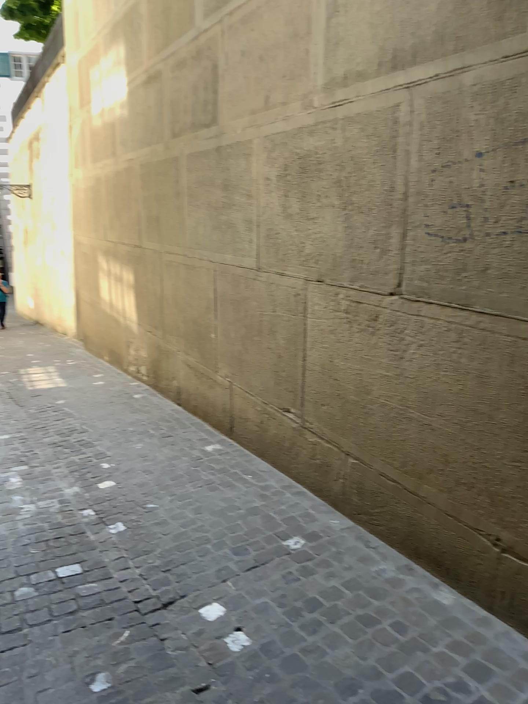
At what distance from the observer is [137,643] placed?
7.61ft

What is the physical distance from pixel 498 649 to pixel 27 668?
5.77ft

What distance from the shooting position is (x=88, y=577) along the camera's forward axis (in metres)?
2.80

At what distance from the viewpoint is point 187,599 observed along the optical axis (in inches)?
102

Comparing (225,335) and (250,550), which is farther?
(225,335)

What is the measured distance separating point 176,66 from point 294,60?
201cm

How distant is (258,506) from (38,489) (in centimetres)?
151

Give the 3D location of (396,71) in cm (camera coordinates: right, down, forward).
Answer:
(57, -120, 253)

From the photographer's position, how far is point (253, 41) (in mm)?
3639

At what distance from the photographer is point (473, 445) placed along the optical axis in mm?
2357

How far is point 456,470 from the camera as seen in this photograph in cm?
245

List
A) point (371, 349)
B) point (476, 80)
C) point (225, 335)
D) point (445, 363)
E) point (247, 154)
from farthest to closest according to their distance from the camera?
point (225, 335)
point (247, 154)
point (371, 349)
point (445, 363)
point (476, 80)

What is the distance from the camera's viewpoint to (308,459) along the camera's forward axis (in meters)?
3.55

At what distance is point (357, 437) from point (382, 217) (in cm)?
113

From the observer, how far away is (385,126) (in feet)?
8.60

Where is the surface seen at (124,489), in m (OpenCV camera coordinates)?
(-0.91, 0.90, 3.79)

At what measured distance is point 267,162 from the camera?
3617 millimetres

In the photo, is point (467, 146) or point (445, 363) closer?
point (467, 146)

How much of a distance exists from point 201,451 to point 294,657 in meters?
2.28

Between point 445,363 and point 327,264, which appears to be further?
point 327,264

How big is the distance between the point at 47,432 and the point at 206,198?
2.39 metres

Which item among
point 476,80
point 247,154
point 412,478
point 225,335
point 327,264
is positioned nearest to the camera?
point 476,80

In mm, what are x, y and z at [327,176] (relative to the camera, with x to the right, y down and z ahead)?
(325, -909, 3062)
